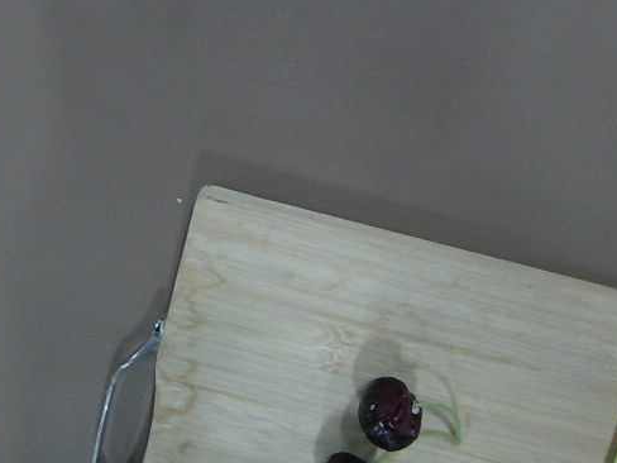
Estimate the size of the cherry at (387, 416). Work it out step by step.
True span: about 2.4 cm
Edges: (367, 437), (410, 394)
Span in the image = sqrt((410 - 367)^2 + (437 - 394)^2) = 61 px
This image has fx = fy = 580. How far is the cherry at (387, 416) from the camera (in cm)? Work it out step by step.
Depth = focal length * true span / span in the image = 580 * 2.4 / 61 = 22.8 cm
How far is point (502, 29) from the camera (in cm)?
23.8
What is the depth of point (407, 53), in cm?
24.1
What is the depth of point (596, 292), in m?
0.245
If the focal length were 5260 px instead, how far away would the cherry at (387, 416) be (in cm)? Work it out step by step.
Depth = focal length * true span / span in the image = 5260 * 2.4 / 61 = 207.0 cm
